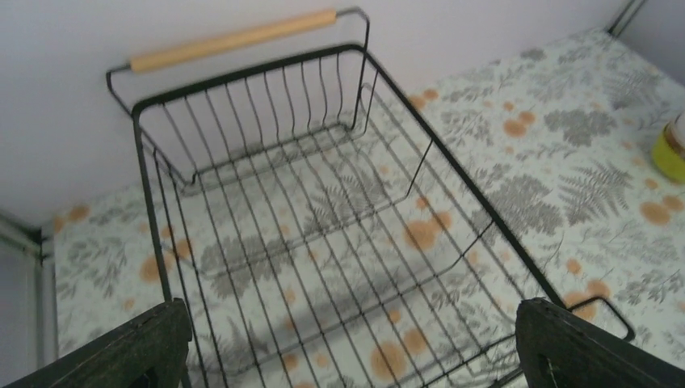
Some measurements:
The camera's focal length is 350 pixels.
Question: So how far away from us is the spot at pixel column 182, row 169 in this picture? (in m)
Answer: around 0.553 meters

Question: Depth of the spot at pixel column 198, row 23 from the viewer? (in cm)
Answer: around 38.9 centimeters

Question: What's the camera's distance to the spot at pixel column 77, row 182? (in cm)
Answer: around 48.8 centimeters

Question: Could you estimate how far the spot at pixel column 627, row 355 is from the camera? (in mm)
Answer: around 60 millimeters

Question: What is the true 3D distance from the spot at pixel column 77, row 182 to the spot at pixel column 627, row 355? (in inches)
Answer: around 23.8 inches

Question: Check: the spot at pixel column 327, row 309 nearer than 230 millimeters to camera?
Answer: no

